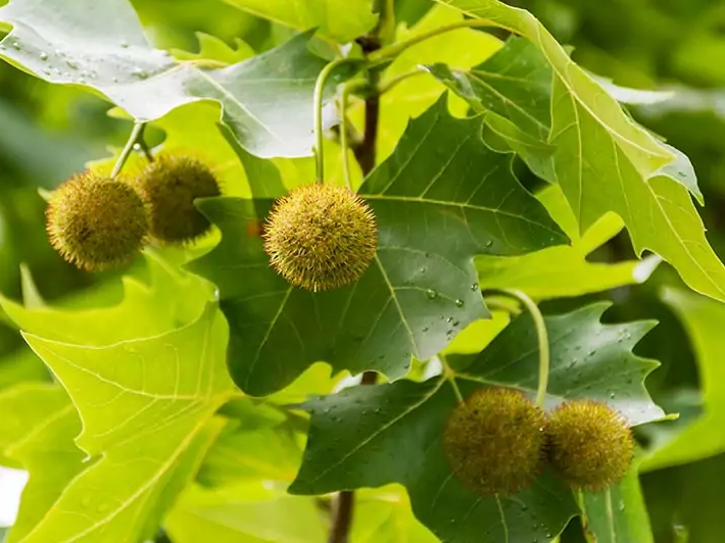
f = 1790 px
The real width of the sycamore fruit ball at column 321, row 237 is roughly 28 mm.
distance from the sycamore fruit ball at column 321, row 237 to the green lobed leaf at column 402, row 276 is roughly 35 mm
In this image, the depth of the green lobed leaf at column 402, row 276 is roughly 456 mm.
